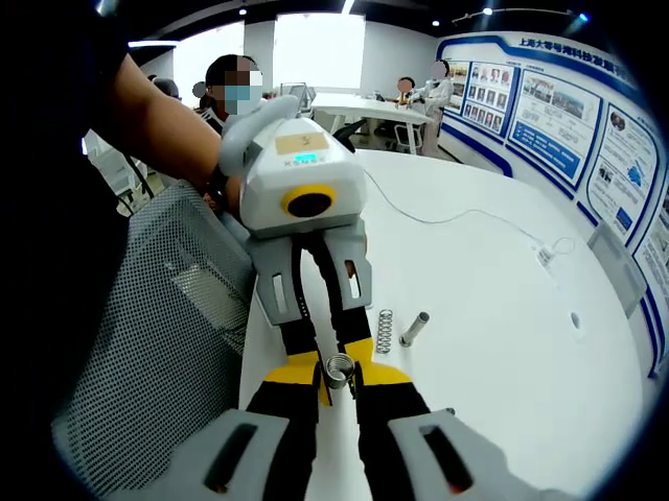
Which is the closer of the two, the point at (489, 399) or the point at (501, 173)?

the point at (489, 399)

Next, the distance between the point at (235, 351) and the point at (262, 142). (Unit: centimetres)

~23.7 cm

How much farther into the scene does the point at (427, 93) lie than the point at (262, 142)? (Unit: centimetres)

~177.8 cm

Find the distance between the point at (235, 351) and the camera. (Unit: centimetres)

~23.3 cm

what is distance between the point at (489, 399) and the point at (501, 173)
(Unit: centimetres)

~304.3 cm

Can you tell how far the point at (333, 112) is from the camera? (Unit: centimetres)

~174.0 cm

